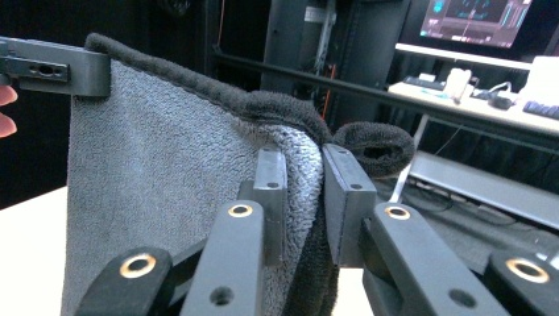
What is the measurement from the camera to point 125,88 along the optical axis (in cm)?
15.9

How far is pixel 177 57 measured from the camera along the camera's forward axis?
1.371m

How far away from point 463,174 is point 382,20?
0.895 metres

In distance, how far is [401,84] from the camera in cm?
124.8

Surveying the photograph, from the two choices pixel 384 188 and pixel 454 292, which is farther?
pixel 384 188

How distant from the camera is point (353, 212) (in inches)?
2.93

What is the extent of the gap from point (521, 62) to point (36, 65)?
5.334 feet

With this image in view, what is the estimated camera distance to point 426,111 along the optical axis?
3.223ft

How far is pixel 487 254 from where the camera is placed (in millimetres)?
1422

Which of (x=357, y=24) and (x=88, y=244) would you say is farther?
(x=357, y=24)

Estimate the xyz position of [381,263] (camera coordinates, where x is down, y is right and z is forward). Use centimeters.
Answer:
(2.4, 2.3, 6.5)

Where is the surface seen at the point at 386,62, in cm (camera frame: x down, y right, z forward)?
(-47.4, 53.6, 141.8)

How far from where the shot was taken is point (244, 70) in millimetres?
1468

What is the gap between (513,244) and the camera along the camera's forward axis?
151.6cm

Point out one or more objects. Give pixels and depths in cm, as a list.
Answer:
- towel (165,198): 14.8 cm

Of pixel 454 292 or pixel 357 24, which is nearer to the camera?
pixel 454 292

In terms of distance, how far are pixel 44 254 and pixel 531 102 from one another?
1.528 meters

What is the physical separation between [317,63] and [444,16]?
88.7cm
